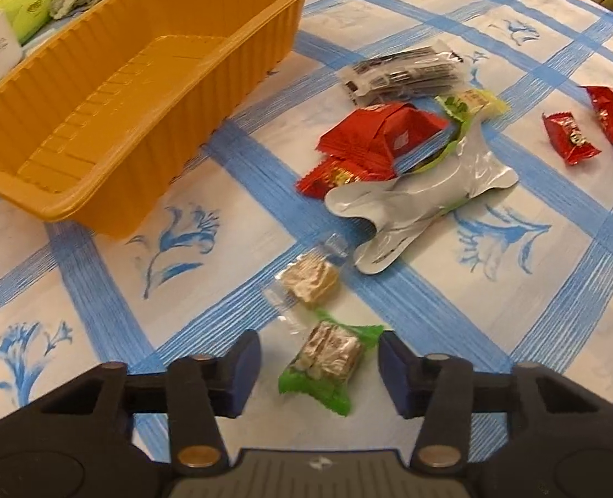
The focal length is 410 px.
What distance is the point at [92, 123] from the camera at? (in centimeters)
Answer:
approx. 28.8cm
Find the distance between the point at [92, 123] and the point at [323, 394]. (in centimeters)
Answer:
approx. 27.3cm
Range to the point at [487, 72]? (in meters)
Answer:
approx. 0.273m
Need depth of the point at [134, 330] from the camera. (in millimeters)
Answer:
approx. 185mm
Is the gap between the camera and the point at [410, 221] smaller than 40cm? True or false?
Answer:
true
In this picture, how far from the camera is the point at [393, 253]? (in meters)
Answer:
approx. 0.185m
